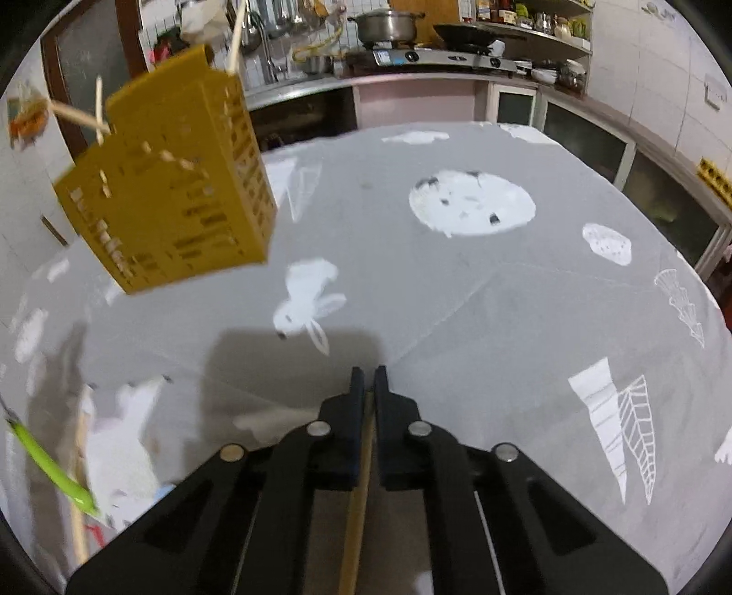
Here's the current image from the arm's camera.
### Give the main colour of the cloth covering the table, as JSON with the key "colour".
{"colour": "grey"}

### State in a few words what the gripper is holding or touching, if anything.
A thin wooden stick

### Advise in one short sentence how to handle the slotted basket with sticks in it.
Grip it firmly and keep it upright so the sticks don't fall out.

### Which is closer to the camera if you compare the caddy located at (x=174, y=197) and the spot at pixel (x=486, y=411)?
spot at pixel (x=486, y=411)

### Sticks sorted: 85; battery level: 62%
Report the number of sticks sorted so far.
85 sticks

